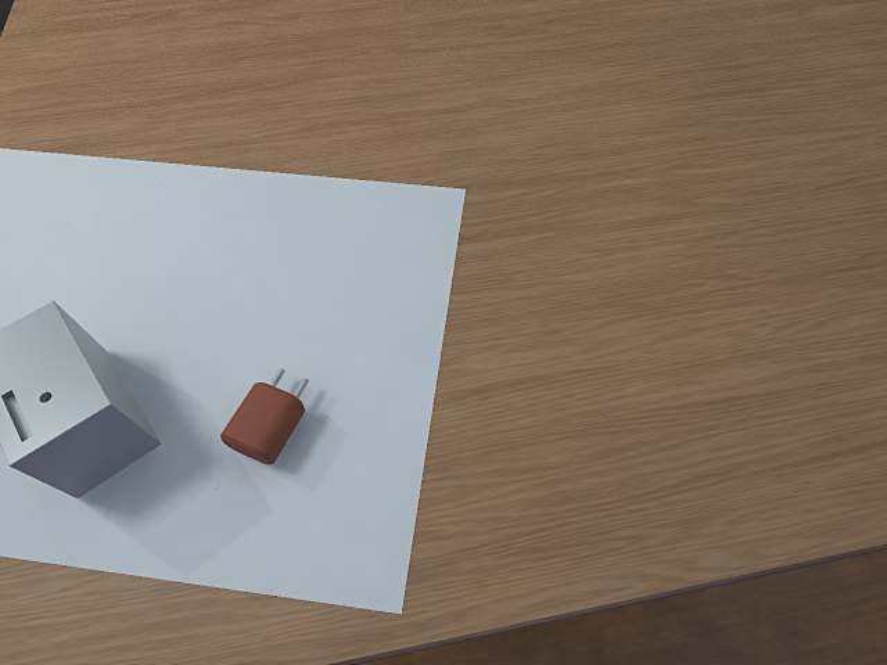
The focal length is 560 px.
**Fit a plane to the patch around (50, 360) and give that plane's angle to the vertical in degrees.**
90°

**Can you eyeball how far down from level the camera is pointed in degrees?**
59°

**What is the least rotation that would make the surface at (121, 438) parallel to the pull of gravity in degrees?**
0°

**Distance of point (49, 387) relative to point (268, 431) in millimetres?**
124 millimeters

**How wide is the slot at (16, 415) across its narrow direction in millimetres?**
6 millimeters

